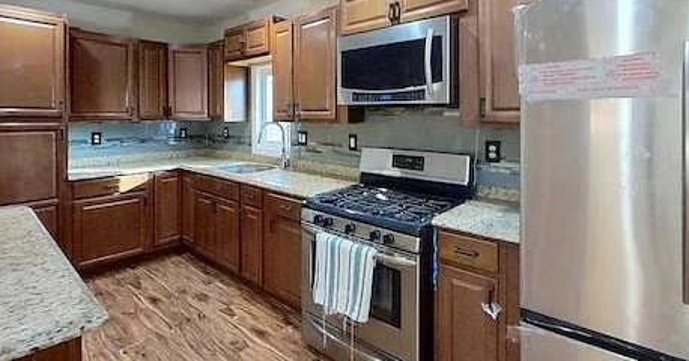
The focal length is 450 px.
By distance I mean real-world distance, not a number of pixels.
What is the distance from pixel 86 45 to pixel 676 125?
157 inches

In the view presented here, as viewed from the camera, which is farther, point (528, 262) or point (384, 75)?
point (384, 75)

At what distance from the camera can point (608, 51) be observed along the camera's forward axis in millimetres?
1360

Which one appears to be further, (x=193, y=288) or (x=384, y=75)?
(x=193, y=288)

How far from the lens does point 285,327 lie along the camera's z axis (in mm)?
2832

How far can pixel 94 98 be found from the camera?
12.3 ft

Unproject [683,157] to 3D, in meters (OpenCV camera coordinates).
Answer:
(0.90, -0.06, 1.24)

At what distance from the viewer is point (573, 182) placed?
1.46m

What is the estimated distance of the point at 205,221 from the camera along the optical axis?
3822 mm

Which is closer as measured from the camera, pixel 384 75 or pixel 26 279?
pixel 26 279

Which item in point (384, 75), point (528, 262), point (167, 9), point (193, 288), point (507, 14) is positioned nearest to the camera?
point (528, 262)

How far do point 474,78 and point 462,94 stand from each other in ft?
0.32

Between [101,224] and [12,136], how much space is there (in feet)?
3.04

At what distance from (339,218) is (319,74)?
45.6 inches

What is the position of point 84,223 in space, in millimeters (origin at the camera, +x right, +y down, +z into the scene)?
(-2082, 344, 3504)

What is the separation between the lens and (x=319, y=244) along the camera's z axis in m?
2.39

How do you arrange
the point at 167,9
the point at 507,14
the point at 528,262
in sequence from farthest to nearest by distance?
the point at 167,9
the point at 507,14
the point at 528,262

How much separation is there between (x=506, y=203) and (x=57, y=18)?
338 centimetres

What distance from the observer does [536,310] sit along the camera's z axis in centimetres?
159

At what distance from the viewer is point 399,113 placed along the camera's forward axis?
2932 mm

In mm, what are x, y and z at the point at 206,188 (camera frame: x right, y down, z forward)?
(-1172, 71, 3757)

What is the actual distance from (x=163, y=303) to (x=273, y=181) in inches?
45.9

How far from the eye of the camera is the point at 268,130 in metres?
4.23
